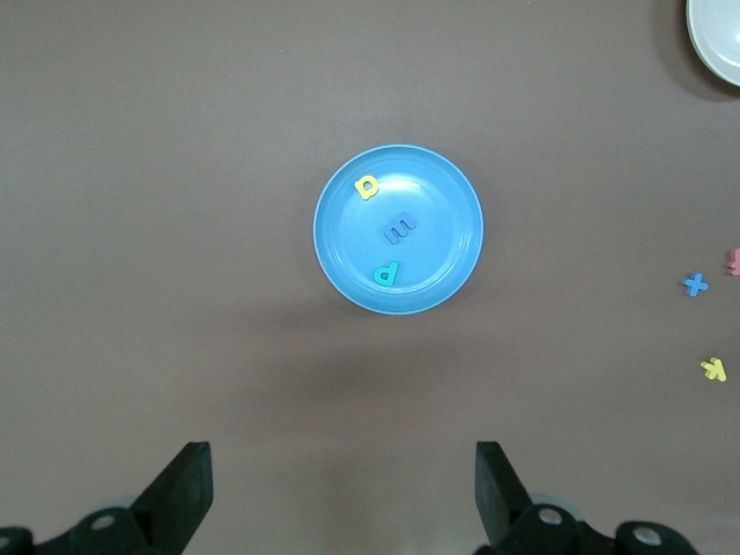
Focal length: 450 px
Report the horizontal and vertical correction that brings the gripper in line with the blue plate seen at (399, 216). right by 4.0 cm, then up by 10.8 cm
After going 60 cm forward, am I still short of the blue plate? nope
